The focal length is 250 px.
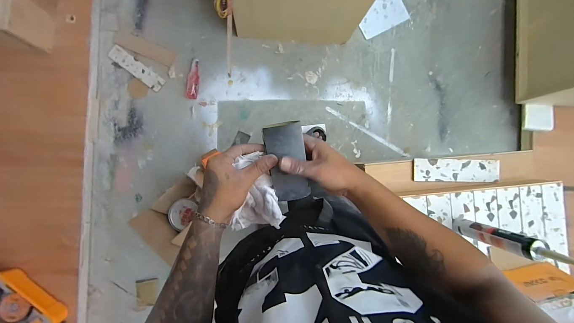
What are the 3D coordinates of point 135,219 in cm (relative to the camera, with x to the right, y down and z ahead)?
(-59.9, 23.0, 98.7)

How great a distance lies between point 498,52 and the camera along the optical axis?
137.8cm

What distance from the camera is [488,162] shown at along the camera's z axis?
32.35 inches

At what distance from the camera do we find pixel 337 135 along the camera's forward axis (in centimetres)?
132.8

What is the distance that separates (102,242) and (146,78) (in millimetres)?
836

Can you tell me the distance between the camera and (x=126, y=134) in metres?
1.24

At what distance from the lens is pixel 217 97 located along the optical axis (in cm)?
128.2

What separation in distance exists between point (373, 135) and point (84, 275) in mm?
1593

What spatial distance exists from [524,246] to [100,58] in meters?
1.70

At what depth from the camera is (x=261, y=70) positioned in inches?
51.70

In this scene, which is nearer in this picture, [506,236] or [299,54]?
[506,236]

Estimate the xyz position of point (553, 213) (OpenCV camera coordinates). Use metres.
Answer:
(0.807, 0.158, 0.753)

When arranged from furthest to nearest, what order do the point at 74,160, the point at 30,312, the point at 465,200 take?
1. the point at 74,160
2. the point at 30,312
3. the point at 465,200

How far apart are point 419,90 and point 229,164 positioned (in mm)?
1353

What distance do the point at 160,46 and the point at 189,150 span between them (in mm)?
533

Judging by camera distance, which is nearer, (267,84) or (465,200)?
(465,200)

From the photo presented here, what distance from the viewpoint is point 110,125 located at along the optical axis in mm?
1229

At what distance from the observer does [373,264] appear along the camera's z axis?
0.35 m

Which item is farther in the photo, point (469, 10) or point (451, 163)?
point (469, 10)

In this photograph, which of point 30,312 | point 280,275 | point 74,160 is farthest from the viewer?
point 74,160

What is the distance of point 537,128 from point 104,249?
7.551 ft

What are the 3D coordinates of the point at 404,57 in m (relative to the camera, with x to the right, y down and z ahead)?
(0.656, -0.581, 1.385)

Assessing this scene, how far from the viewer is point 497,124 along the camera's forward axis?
1.40m
